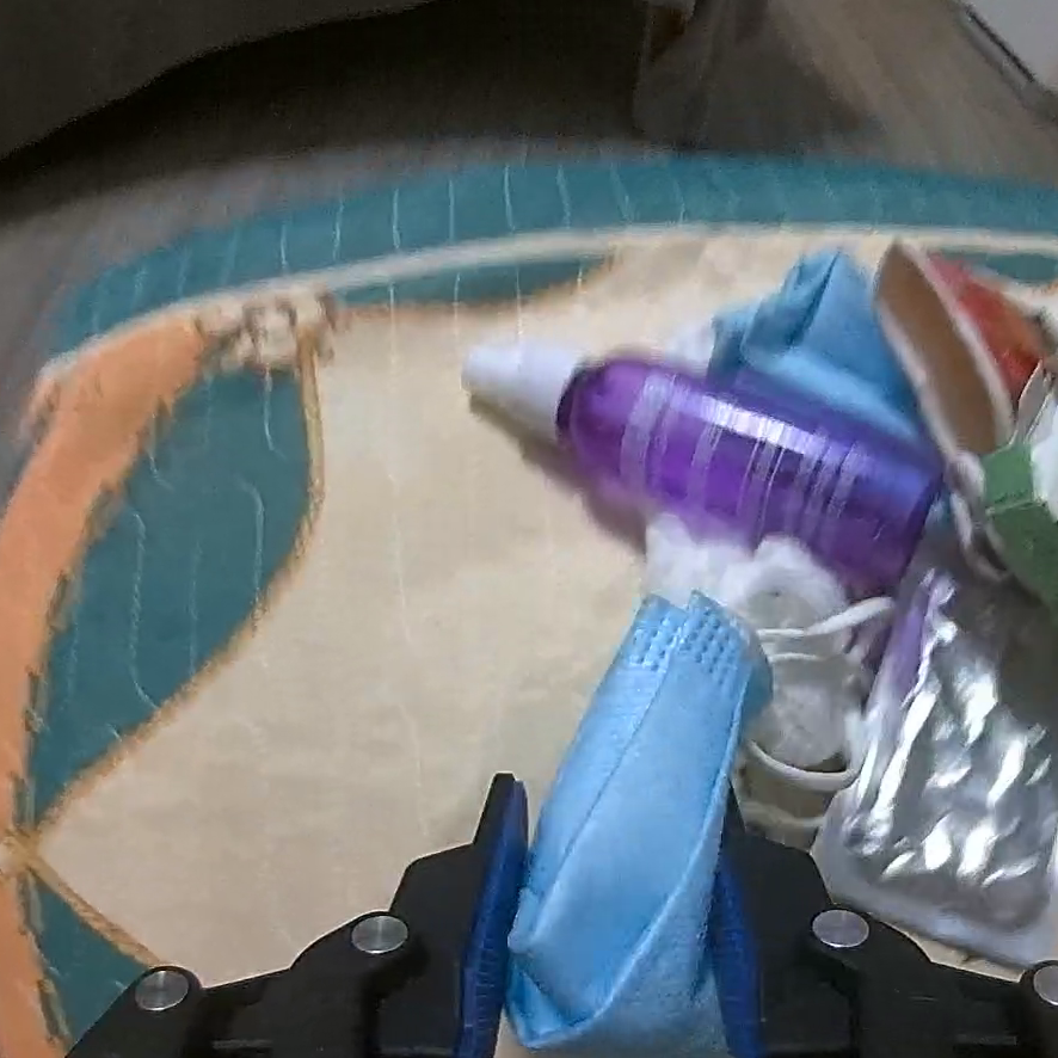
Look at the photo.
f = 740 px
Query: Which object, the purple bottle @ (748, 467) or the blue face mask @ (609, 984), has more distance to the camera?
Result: the purple bottle
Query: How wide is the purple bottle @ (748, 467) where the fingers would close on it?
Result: Best guess: 3.1 cm.
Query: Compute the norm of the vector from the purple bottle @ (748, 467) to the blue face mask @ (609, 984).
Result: ~11.4 cm
